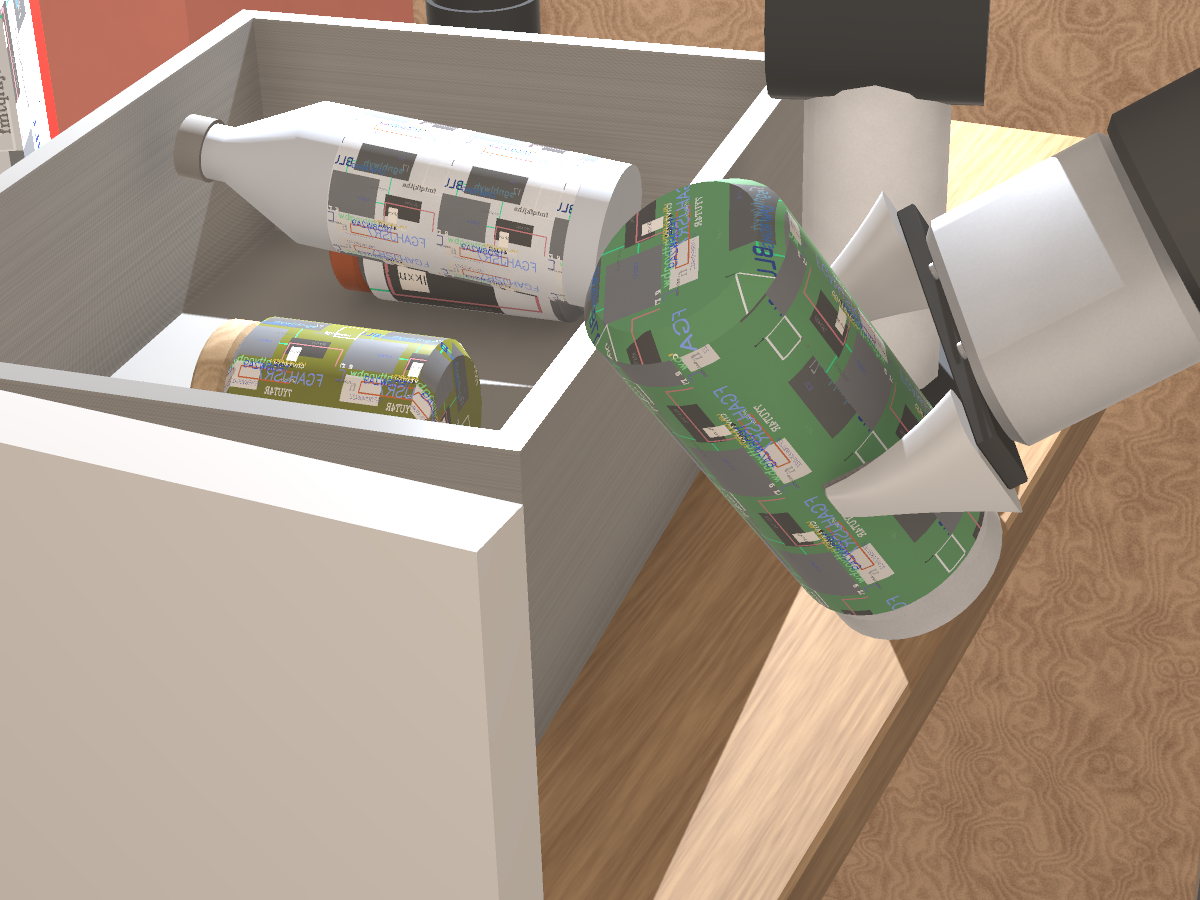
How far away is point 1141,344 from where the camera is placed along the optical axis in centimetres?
58.0

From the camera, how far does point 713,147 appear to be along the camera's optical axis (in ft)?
3.573

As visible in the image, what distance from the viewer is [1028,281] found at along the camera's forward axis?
60.3 centimetres

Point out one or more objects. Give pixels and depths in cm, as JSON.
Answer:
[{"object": "bottle", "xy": [422, 194], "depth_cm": 99.0}]

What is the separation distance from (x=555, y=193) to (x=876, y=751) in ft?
1.022

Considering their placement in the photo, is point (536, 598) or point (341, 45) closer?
point (536, 598)

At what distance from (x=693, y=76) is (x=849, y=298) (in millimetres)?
485

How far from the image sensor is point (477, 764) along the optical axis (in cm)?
46.5

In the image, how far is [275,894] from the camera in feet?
1.681

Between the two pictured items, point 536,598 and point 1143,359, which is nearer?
point 1143,359

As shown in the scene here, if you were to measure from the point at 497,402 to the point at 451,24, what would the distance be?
0.337 m

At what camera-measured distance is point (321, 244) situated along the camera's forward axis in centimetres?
102.6

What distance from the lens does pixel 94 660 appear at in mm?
503

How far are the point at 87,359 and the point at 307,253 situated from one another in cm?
17.3

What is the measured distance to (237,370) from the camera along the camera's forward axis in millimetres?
909

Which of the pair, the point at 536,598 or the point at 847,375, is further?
the point at 536,598

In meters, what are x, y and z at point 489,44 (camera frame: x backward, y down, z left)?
(-1.102, -0.199, 0.054)

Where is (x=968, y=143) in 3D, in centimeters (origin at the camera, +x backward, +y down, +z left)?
(-128.4, -17.5, -21.1)
